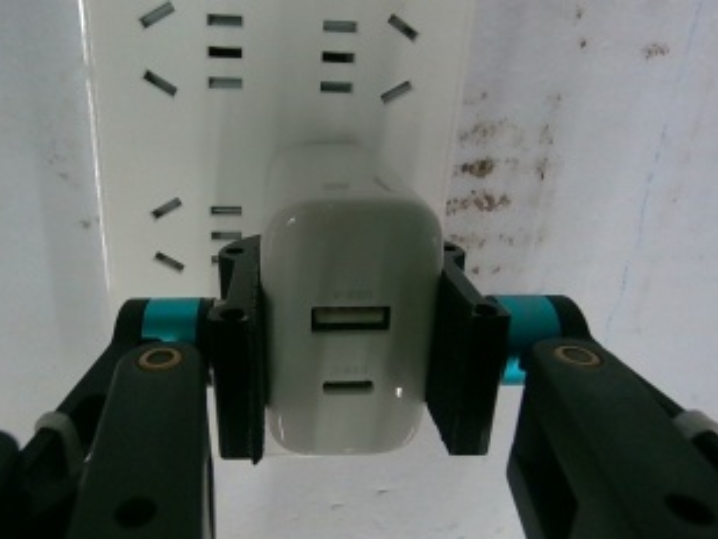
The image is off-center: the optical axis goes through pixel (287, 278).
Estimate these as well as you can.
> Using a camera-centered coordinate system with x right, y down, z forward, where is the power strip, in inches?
(-0.5, -1.8, 4.5)
